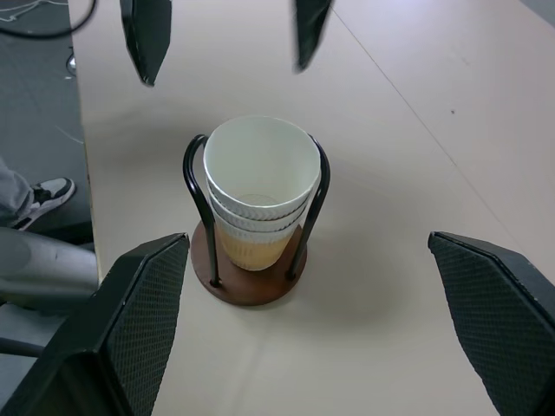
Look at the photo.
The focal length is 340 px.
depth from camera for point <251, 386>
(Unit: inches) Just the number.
10.2
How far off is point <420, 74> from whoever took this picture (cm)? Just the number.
49.1
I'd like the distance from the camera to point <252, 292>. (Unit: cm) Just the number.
28.8
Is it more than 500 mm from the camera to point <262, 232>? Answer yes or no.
No.
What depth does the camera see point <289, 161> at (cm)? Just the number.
22.6
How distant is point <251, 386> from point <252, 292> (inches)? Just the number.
2.8
